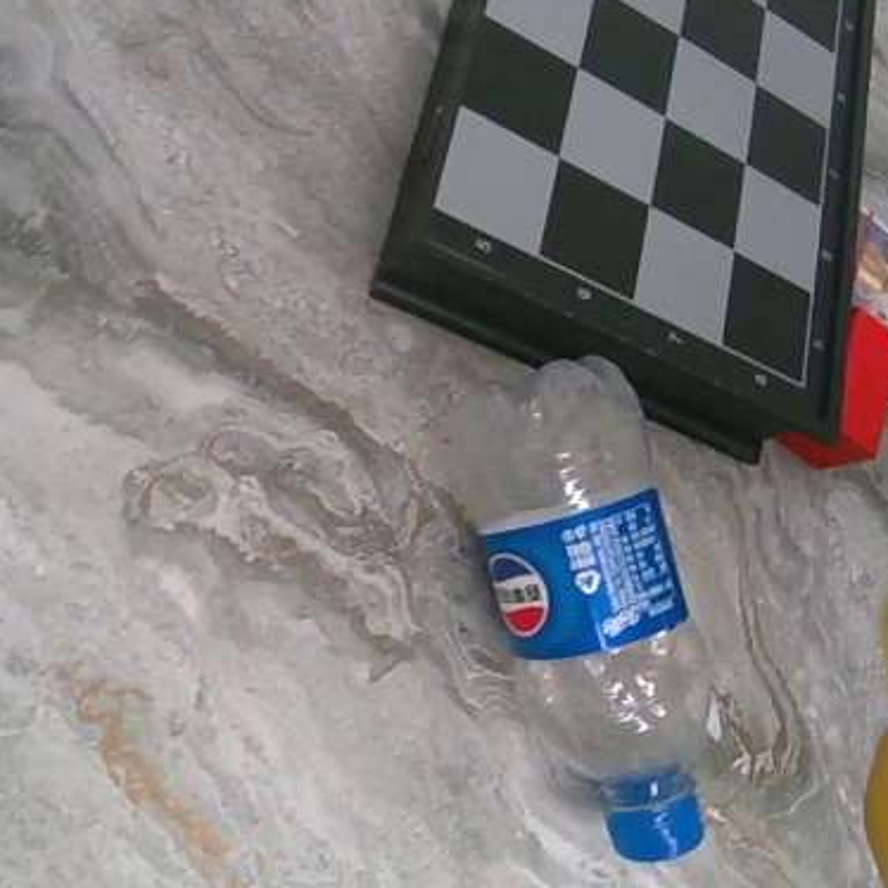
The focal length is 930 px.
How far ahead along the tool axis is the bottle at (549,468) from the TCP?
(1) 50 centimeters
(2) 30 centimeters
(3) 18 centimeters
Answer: 3
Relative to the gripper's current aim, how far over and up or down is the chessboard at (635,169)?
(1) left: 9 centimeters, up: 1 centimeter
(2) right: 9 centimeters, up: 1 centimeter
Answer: 2
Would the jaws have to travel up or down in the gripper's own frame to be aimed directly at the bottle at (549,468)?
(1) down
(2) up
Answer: 1
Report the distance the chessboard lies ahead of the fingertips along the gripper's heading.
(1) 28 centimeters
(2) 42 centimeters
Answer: 1
